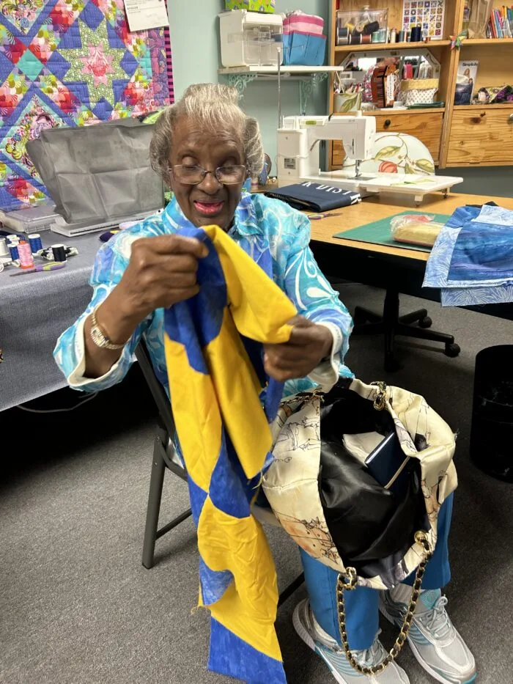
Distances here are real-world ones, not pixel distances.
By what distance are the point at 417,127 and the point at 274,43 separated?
110cm

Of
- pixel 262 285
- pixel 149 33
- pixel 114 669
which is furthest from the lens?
pixel 149 33

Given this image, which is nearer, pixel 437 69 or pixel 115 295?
pixel 115 295

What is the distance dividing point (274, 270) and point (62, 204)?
99 centimetres

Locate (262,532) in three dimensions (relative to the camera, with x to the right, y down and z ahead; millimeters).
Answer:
(12, 357, 966)

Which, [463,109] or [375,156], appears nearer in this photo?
[375,156]

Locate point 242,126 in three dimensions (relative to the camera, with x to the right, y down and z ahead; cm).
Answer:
(-3, -43, 103)

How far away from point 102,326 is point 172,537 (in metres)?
1.03

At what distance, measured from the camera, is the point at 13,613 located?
1.40 meters

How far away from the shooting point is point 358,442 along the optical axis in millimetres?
1099

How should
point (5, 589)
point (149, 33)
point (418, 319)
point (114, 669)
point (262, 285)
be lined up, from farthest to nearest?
point (418, 319), point (149, 33), point (5, 589), point (114, 669), point (262, 285)

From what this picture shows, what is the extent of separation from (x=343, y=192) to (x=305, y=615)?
159 centimetres

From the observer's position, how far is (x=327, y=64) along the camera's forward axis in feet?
11.0

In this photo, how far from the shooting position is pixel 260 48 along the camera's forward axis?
287 centimetres

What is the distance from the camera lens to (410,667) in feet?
4.04

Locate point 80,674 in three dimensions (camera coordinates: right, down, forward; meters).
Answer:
(-0.42, 0.80, 1.24)

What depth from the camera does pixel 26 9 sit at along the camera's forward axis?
1.99 meters

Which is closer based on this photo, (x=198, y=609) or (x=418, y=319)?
(x=198, y=609)

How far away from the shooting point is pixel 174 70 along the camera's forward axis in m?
2.78

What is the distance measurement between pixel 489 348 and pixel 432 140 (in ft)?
6.89

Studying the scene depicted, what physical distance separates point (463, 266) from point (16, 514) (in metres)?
1.62

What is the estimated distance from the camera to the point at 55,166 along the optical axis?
5.58 feet

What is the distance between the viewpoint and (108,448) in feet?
6.86
